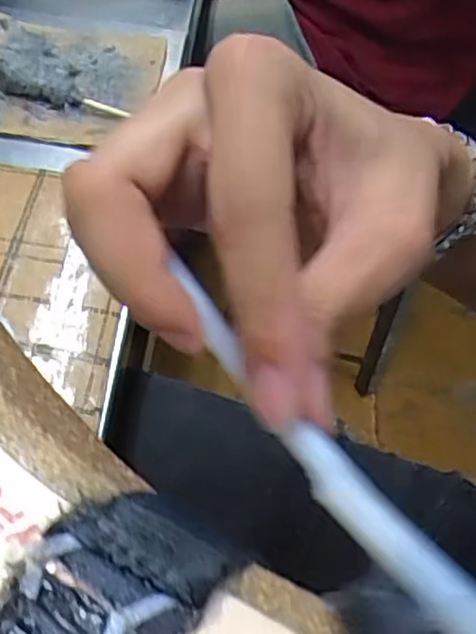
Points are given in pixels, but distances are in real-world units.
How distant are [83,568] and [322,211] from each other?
108mm

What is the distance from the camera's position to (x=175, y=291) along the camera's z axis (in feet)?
0.526

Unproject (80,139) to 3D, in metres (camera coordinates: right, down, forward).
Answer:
(-0.111, -0.125, 0.475)

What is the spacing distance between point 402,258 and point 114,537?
0.095 m

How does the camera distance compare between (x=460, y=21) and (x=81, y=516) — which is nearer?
(x=81, y=516)

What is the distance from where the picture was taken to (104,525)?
12.8 cm

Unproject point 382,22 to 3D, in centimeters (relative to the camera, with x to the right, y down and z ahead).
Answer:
(15.3, -31.5, 74.6)

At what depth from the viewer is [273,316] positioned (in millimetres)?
145

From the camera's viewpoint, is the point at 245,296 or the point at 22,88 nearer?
the point at 245,296

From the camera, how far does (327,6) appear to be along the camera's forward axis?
76.1cm

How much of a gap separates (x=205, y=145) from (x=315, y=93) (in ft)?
0.099

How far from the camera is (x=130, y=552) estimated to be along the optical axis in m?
0.126

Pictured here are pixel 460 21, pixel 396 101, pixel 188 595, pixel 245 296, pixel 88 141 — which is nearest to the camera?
pixel 188 595

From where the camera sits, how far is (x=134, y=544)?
0.418 feet

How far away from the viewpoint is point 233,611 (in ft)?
0.407

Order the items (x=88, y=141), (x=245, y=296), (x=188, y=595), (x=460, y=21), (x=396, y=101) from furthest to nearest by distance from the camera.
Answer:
(x=396, y=101) > (x=460, y=21) > (x=88, y=141) > (x=245, y=296) > (x=188, y=595)

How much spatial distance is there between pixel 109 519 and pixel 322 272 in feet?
0.261

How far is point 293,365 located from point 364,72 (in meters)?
0.716

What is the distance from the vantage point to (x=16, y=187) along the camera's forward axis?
43.0cm

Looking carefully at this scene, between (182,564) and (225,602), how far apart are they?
10mm

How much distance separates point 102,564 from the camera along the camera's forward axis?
12.3cm

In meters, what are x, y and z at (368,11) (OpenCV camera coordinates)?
(0.138, -0.326, 0.745)

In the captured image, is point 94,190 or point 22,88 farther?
point 22,88
